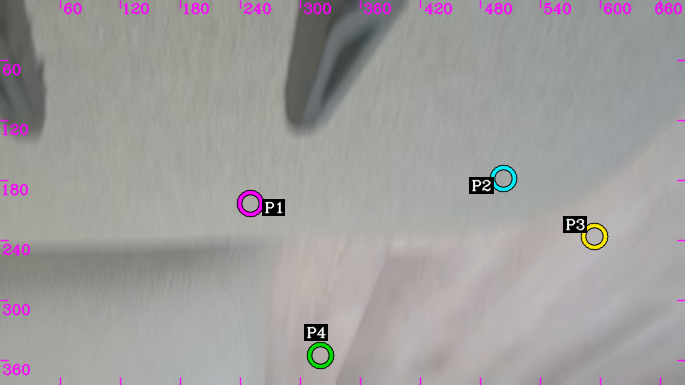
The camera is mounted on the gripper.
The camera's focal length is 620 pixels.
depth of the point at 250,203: 15.4 inches
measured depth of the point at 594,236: 53.0 inches
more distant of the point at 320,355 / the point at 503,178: The point at 320,355
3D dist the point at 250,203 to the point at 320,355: 61.4 inches
